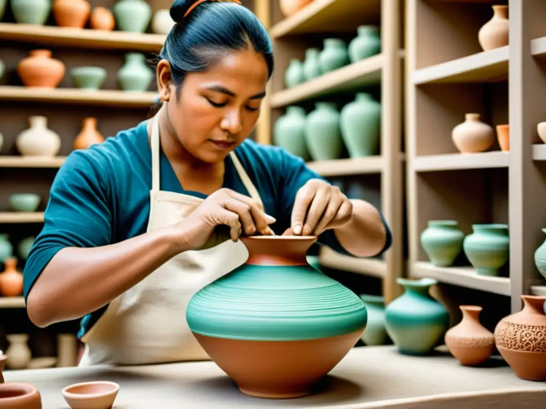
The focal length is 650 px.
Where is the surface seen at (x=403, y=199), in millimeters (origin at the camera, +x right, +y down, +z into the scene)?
(576, -22, 2875)

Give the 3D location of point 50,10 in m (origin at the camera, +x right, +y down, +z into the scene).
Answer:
(-1.55, -1.35, 4.57)

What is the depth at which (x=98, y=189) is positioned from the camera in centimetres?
172

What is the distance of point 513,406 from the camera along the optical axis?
148 centimetres

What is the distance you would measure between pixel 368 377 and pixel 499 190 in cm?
115

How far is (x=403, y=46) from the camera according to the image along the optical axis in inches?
115

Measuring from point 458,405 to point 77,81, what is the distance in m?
3.65

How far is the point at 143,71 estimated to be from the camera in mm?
4512

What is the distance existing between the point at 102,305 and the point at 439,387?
0.81 m

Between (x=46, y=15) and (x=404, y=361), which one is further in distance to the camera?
(x=46, y=15)

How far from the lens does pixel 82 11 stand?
14.3 feet

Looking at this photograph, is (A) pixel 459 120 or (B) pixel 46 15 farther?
(B) pixel 46 15

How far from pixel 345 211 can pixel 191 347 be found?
58 centimetres

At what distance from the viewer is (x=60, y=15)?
14.2 feet

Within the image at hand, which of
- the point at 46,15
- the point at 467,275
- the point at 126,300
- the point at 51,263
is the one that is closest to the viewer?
the point at 51,263

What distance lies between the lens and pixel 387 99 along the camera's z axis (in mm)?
2846

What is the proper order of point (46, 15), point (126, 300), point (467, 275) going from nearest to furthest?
point (126, 300), point (467, 275), point (46, 15)

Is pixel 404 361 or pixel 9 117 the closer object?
pixel 404 361

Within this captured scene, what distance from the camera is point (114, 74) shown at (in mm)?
4734

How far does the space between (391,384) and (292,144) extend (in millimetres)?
2475

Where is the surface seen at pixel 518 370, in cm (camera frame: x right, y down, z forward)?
(61, 42, 164)

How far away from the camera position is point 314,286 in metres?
1.42

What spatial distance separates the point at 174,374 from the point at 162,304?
0.25 meters
